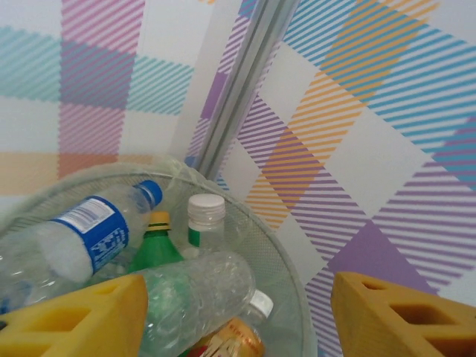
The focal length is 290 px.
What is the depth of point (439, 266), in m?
0.26
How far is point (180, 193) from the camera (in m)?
0.33
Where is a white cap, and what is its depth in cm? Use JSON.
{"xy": [205, 206], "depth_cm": 30.9}
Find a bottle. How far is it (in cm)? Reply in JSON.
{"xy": [50, 258], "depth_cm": 20.1}
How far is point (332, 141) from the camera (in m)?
0.36
